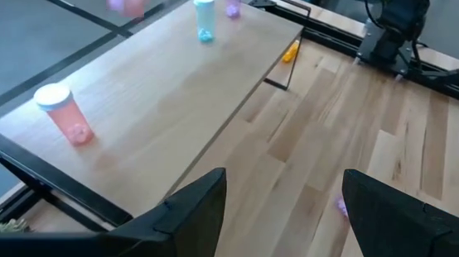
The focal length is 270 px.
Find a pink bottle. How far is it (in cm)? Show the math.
Position in the image: (52, 97)
Opposite edges: (45, 85), (84, 143)
Size in the image = √((84 - 45)² + (143 - 85)²) = 70 px
Real size ≈ 6.5 cm
Distance from the camera = focal length · real size / size in the image = 270 · 6.5 / 70 = 25.1 cm
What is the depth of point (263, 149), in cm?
47.5
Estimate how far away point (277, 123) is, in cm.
51.6
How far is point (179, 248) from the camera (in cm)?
5.9
